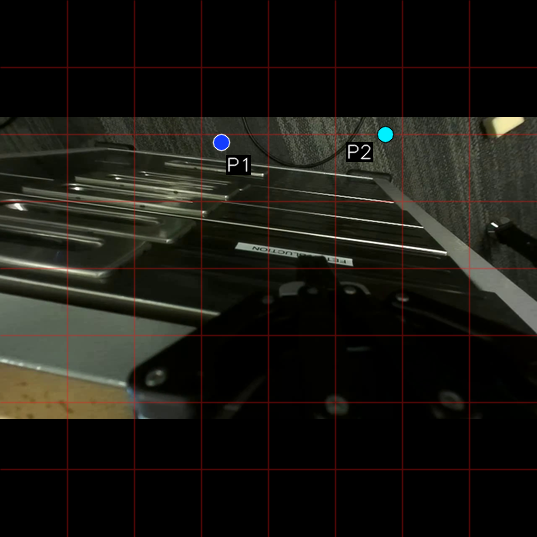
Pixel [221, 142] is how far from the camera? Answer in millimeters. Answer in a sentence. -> Pixel [221, 142] sits about 904 mm away.
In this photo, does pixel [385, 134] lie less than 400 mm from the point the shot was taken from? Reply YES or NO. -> NO.
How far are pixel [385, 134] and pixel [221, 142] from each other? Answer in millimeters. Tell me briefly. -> Close to 468 mm.
